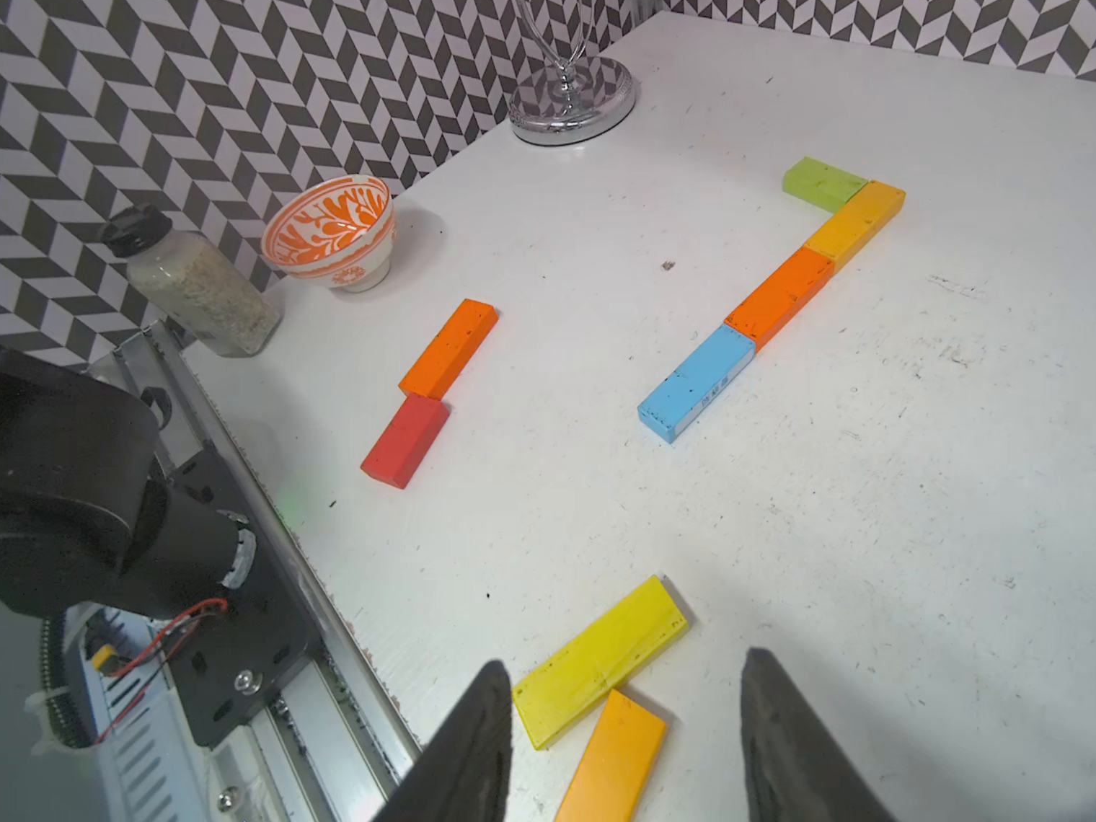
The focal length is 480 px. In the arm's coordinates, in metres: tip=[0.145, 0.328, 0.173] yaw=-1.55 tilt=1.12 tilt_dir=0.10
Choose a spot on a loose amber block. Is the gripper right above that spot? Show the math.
Loose amber block: pixel (613, 762)
Where the gripper would land: (661, 750)
Offset right in the image ~ -0.021 m
Offset up in the image ~ -0.005 m
Image right, in the arm's axes = (cos(yaw), sin(yaw)) = (cos(-1.55), sin(-1.55)) = (0.021, -1.000)
Image up, in the arm's axes = (-sin(yaw), cos(yaw)) = (1.000, 0.021)
Move = offset right * image right + offset up * image up = -0.021 * (0.021, -1.000) + (-0.005) * (1.000, 0.021) = (-0.005, 0.021) m
New position = tip + move = (0.145, 0.328) + (-0.005, 0.021) = (0.140, 0.349) m
Length of the move = sqrt((-0.005)**2 + 0.021**2) = 0.022 m
Lined up (within 0.02 m)? 0.022 >= 0.02, so no
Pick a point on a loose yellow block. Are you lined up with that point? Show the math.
Loose yellow block: pixel (580, 673)
Where the gripper would land: (661, 750)
Offset right in the image ~ -0.035 m
Offset up in the image ~ 0.029 m
Image right, in the arm's axes = (cos(yaw), sin(yaw)) = (cos(-1.55), sin(-1.55)) = (0.021, -1.000)
Image up, in the arm's axes = (-sin(yaw), cos(yaw)) = (1.000, 0.021)
Move = offset right * image right + offset up * image up = -0.035 * (0.021, -1.000) + 0.029 * (1.000, 0.021) = (0.028, 0.036) m
New position = tip + move = (0.145, 0.328) + (0.028, 0.036) = (0.173, 0.364) m
Length of the move = sqrt(0.028**2 + 0.036**2) = 0.046 m
Lined up (within 0.02 m)? 0.046 >= 0.02, so no
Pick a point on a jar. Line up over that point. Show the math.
Jar: pixel (199, 286)
Where the gripper would land: (661, 750)
Offset right in the image ~ -0.326 m
Offset up in the image ~ 0.275 m
Image right, in the arm's axes = (cos(yaw), sin(yaw)) = (cos(-1.55), sin(-1.55)) = (0.021, -1.000)
Image up, in the arm's axes = (-sin(yaw), cos(yaw)) = (1.000, 0.021)
Move = offset right * image right + offset up * image up = -0.326 * (0.021, -1.000) + 0.275 * (1.000, 0.021) = (0.268, 0.332) m
New position = tip + move = (0.145, 0.328) + (0.268, 0.332) = (0.413, 0.660) m
Length of the move = sqrt(0.268**2 + 0.332**2) = 0.427 m
Lined up already (within 0.02 m)? 0.427 >= 0.02, so no
